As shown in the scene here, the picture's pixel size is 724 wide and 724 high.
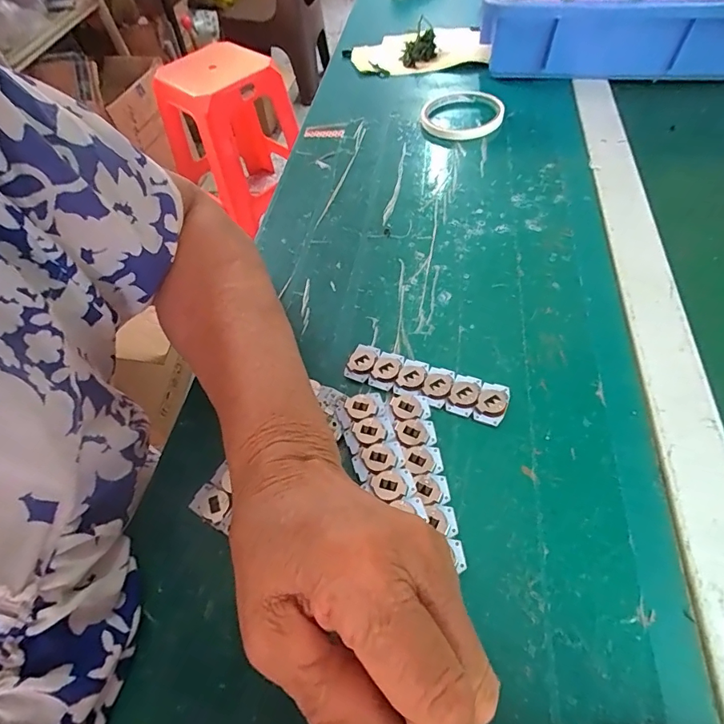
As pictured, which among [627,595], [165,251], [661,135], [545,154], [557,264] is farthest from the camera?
[661,135]

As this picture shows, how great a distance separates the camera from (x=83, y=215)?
0.241m

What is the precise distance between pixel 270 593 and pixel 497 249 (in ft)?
1.042

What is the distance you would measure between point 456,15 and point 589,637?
2.872 feet

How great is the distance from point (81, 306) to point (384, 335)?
0.193 meters

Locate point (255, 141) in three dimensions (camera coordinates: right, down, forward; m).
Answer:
(-0.414, -0.861, 1.797)

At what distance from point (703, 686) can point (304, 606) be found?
0.614ft

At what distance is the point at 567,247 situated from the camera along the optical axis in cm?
37.5

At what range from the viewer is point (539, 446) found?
0.902 feet

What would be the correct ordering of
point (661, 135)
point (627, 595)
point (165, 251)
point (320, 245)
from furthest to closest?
point (661, 135), point (320, 245), point (165, 251), point (627, 595)

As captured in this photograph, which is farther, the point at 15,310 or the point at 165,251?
the point at 165,251

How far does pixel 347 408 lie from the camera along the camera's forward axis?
293 millimetres

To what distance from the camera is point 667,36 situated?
0.475 metres

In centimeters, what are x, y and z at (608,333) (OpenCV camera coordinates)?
(17.0, -2.0, 31.7)

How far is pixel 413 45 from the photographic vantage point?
23.51 inches

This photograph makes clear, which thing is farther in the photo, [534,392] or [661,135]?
[661,135]

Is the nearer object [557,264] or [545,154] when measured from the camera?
[557,264]

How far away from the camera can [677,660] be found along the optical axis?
0.210 m

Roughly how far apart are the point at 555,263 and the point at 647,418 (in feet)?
0.472

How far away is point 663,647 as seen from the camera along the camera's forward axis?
0.697 feet

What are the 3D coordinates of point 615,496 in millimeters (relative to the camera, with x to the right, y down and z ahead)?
(140, 74, 254)

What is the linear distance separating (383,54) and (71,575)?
0.686 m

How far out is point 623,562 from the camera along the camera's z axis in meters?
0.234
